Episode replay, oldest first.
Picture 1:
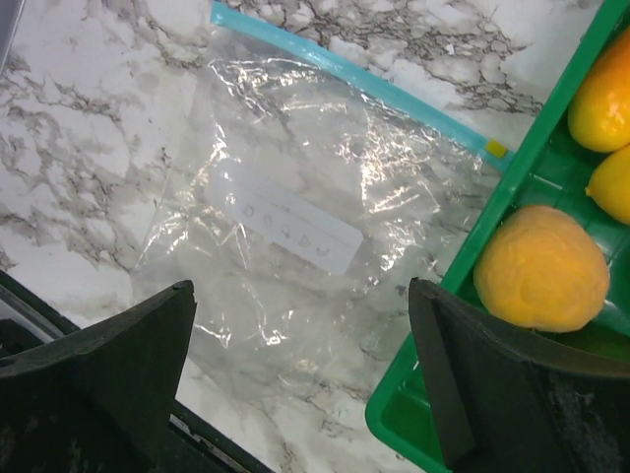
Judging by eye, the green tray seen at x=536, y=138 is 0.233 meters from the camera.
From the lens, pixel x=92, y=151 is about 0.412 meters away.
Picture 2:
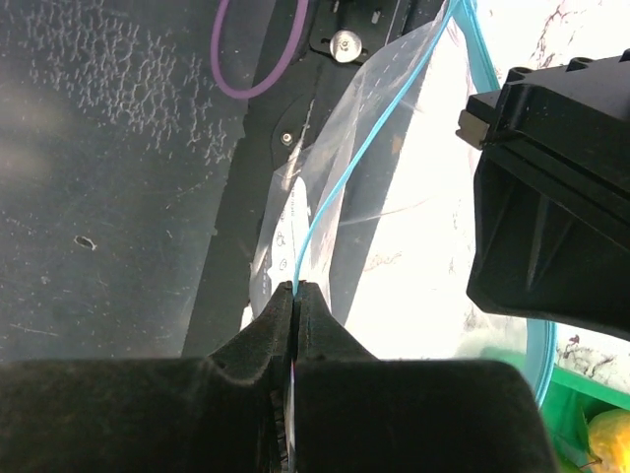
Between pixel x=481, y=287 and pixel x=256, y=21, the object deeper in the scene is pixel x=256, y=21.
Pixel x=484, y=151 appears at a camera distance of 0.108 meters.
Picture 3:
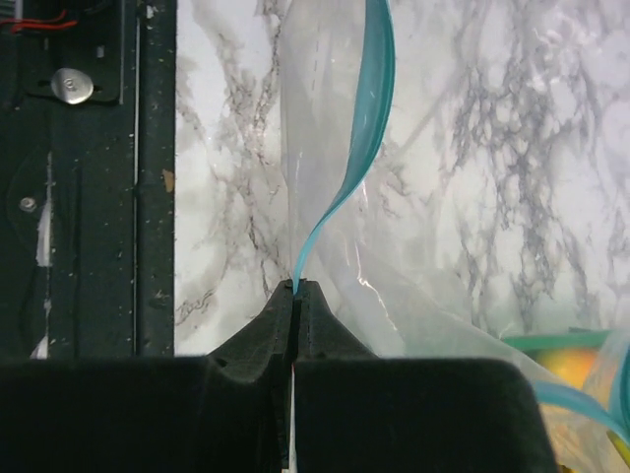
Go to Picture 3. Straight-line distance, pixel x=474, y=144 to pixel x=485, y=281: 0.154 meters.
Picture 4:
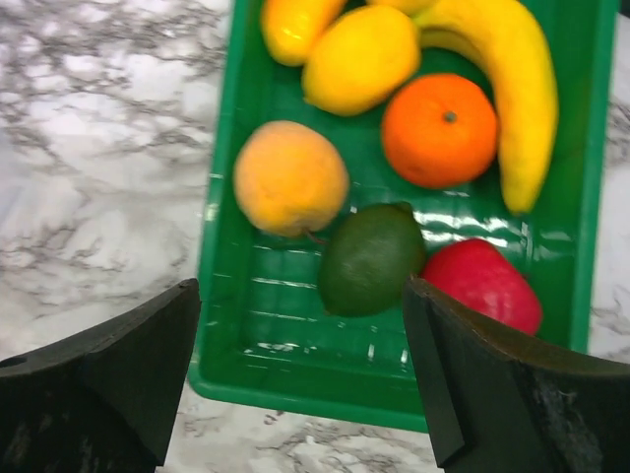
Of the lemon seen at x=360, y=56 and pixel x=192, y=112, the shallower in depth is the lemon seen at x=360, y=56.
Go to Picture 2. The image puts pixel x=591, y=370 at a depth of 0.360 meters.
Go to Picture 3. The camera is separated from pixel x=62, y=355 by 0.303 meters.
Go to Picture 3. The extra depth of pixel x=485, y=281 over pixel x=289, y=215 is 0.061 meters.
